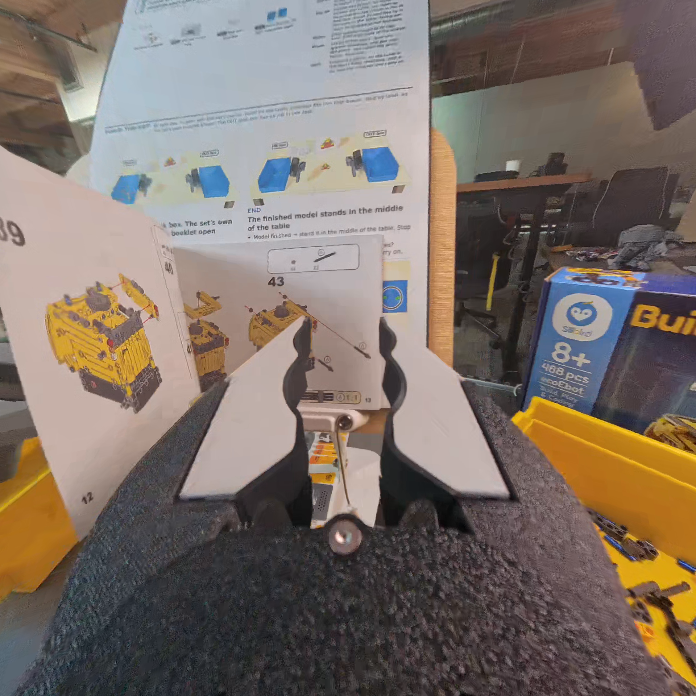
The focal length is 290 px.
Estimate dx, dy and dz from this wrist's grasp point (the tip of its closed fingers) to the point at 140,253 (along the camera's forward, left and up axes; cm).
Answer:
(1.8, 12.1, 4.1)

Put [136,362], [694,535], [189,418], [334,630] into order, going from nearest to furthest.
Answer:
[334,630]
[189,418]
[136,362]
[694,535]

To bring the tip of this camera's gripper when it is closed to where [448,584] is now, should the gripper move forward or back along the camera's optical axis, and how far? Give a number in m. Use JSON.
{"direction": "back", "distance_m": 0.107}

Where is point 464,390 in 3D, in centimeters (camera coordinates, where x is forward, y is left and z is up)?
(9.0, -3.6, -1.3)

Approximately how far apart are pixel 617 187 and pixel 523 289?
152.3cm

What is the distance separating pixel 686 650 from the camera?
0.653ft

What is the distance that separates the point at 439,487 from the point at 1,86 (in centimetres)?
791.3

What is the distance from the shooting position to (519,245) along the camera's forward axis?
1752 millimetres

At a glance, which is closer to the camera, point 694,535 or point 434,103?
point 694,535

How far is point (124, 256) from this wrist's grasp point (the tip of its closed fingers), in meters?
0.124

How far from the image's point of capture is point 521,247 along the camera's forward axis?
175.2 centimetres

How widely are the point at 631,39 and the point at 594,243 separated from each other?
2.761m

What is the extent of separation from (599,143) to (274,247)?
3.718m

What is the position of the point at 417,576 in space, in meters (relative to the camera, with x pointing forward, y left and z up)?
(0.047, -0.011, -0.037)

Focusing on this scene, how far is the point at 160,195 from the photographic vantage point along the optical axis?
9.46 inches

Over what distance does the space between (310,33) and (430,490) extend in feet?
1.100

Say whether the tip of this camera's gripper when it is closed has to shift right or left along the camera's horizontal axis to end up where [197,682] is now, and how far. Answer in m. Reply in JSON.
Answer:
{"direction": "left", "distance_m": 0.019}

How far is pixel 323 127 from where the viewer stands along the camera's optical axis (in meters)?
0.220

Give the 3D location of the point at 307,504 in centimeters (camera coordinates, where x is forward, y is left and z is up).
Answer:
(31.5, 4.4, -16.9)

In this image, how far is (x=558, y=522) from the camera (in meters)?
0.058

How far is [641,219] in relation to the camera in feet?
7.034

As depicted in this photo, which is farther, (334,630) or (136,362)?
(136,362)

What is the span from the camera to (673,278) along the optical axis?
0.807 ft

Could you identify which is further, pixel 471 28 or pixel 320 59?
pixel 471 28

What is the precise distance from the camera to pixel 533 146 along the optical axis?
274.9 cm

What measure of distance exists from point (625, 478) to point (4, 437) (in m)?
0.447

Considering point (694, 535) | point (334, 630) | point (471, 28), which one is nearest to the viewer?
point (334, 630)
